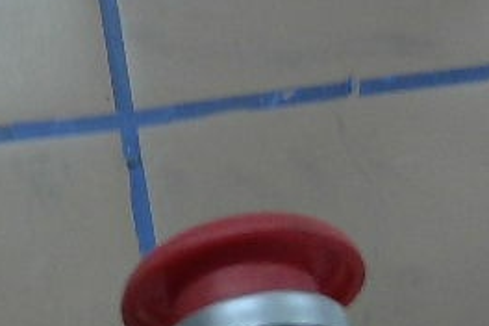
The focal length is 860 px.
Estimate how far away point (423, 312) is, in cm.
48.1
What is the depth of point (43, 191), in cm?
46.2
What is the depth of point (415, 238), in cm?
48.7
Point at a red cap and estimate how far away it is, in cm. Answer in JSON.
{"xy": [232, 256], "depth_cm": 14.3}
